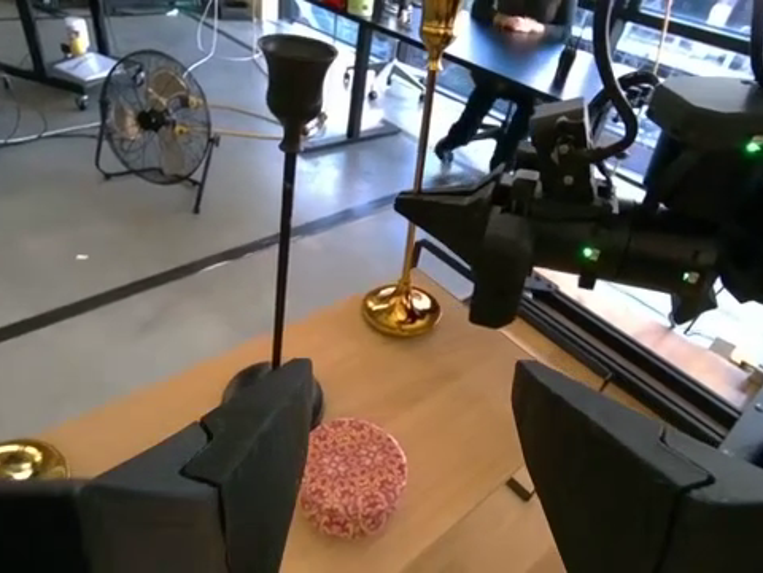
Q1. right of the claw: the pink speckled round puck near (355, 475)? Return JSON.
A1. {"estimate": false}

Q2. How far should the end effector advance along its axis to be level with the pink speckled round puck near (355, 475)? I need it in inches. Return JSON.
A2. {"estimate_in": 5.1}

